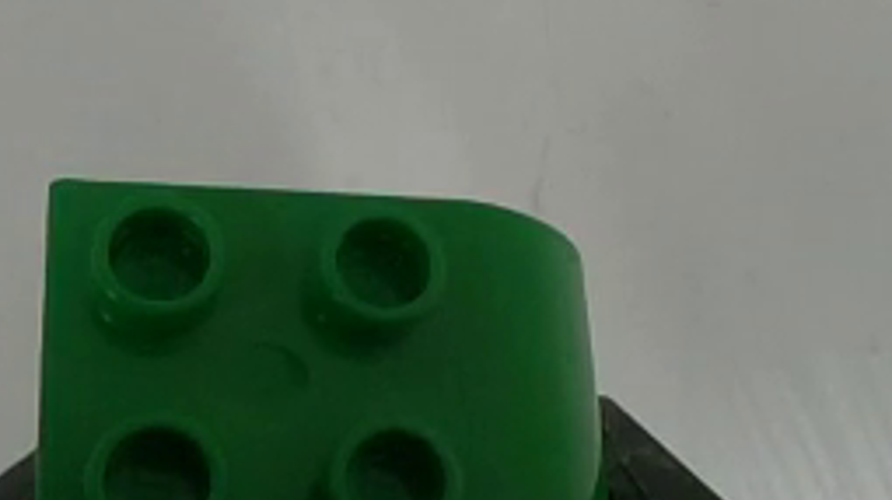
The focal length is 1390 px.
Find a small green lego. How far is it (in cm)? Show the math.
Position in the image: (316, 400)
Endpoints: (43, 412), (596, 412)
Apparent span = 596 - 43 = 553 px
Real span ≈ 4.2 cm
Depth = focal length * real span / apparent span = 1390 * 4.2 / 553 = 10.6 cm
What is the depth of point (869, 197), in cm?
31.3
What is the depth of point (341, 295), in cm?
10.1
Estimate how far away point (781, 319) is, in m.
0.31
